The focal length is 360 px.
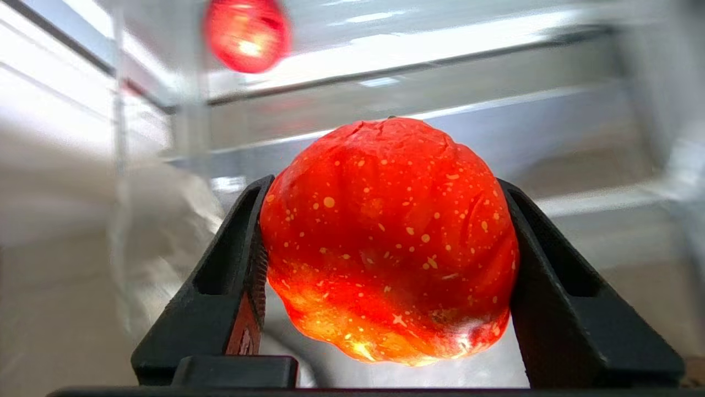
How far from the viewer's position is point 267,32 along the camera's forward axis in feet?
1.057

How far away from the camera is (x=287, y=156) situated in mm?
410

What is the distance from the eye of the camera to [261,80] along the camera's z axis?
41.7 centimetres
